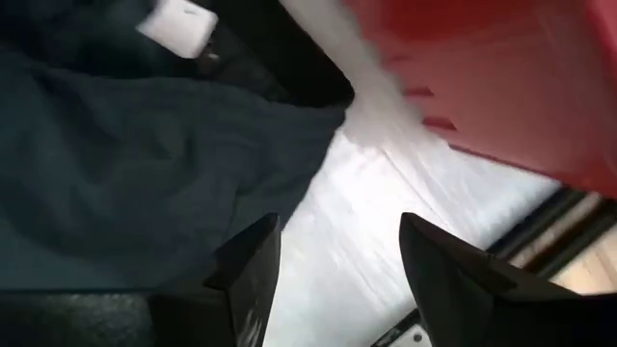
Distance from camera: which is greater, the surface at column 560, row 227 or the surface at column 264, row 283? The surface at column 560, row 227.
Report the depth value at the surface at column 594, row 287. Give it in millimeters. About 389 millimetres.
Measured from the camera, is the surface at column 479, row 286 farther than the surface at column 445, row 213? No.
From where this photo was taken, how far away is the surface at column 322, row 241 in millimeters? About 316 millimetres.
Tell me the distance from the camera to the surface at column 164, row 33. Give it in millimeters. About 246 millimetres.
